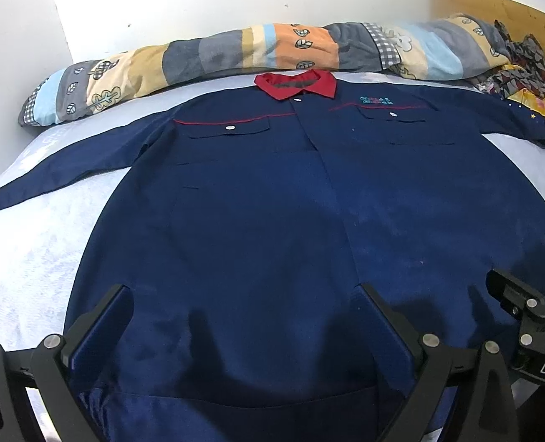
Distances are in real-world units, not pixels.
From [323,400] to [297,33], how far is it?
2.507ft

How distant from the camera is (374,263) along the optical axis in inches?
7.67

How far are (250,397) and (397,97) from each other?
54.0 centimetres

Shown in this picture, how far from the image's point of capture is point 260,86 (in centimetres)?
48.7

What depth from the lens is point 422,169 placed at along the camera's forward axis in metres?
0.265

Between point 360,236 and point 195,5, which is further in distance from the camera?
point 195,5

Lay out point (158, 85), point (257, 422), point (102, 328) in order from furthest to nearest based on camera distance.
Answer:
point (158, 85) → point (257, 422) → point (102, 328)

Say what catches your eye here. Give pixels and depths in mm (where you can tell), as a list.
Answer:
- bed (16,264)
- shirt (254,197): 253 mm

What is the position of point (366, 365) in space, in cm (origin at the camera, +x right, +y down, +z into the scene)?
(6.4, 9.4, 14.0)

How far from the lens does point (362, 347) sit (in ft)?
0.491

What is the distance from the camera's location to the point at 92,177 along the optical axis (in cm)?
33.3

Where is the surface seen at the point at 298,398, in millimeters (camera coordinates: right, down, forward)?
(19, 106, 127)

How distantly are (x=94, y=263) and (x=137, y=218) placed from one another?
6.9 centimetres

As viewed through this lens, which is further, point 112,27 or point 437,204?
point 112,27

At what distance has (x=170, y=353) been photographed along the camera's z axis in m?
0.148

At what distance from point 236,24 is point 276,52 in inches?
22.19

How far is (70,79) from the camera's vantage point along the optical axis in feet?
1.760

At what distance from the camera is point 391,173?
26.1cm
